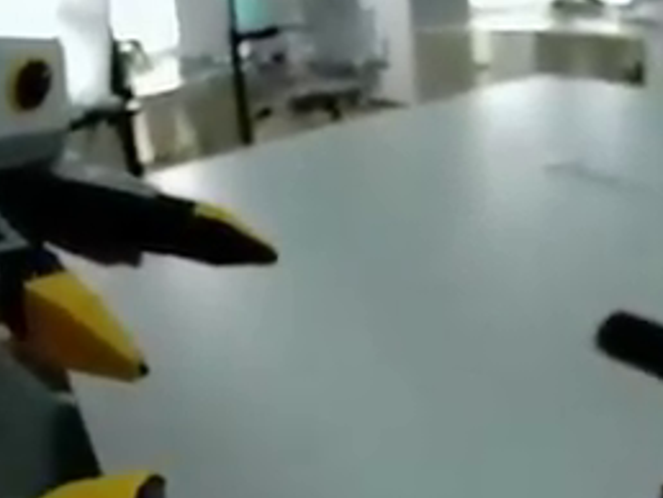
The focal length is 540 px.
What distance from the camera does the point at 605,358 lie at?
0.989ft

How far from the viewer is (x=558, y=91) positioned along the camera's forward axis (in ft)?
3.497

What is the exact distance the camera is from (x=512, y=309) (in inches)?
14.53

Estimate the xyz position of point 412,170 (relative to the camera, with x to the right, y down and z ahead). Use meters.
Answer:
(0.102, -0.099, 0.676)

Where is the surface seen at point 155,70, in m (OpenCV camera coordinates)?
(-0.917, -0.887, 2.565)

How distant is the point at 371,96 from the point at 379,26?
2.097 feet

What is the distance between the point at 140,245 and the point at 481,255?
11.46 inches

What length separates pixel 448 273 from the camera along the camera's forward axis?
428 mm

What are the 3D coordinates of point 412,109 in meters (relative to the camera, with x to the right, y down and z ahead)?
(0.153, -0.269, 1.012)

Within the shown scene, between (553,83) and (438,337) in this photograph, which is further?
(553,83)

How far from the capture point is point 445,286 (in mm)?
413

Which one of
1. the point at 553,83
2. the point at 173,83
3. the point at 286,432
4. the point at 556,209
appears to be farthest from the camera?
the point at 173,83

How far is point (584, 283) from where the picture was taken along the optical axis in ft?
1.255

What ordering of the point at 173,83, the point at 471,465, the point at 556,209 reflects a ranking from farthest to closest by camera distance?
the point at 173,83 → the point at 556,209 → the point at 471,465

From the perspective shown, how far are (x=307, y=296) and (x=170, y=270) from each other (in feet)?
0.501

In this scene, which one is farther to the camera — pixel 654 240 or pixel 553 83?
pixel 553 83

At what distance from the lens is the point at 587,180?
0.570 m

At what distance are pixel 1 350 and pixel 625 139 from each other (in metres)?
0.783

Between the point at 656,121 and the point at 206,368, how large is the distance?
0.810 metres

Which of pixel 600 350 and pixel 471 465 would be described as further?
pixel 600 350

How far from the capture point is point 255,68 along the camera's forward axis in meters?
2.082

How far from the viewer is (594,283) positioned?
37.8cm

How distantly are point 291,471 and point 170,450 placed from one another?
7.3 centimetres
